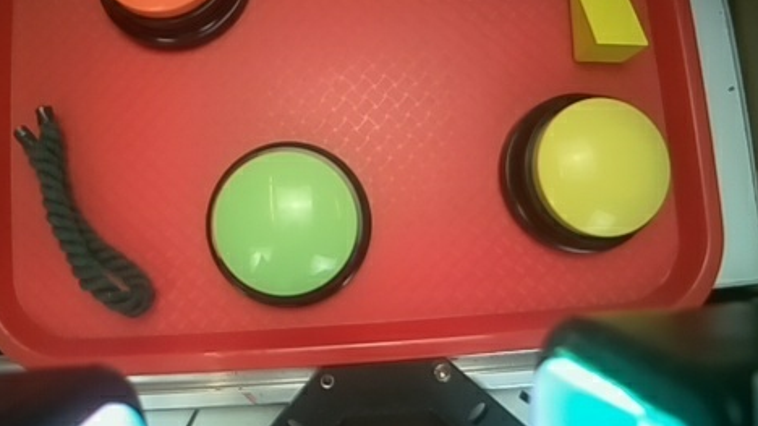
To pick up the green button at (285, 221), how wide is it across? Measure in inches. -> Just about 3.1 inches.
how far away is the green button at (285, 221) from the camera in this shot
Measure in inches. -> Its depth is about 10.1 inches.
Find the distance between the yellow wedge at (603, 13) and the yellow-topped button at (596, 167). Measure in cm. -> 9.2 centimetres or so.
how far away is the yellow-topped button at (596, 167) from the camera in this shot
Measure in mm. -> The yellow-topped button at (596, 167) sits about 261 millimetres away.
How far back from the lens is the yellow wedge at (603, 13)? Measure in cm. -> Somewhere near 28.7 centimetres.
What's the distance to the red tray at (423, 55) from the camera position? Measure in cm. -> Around 29.4 centimetres.
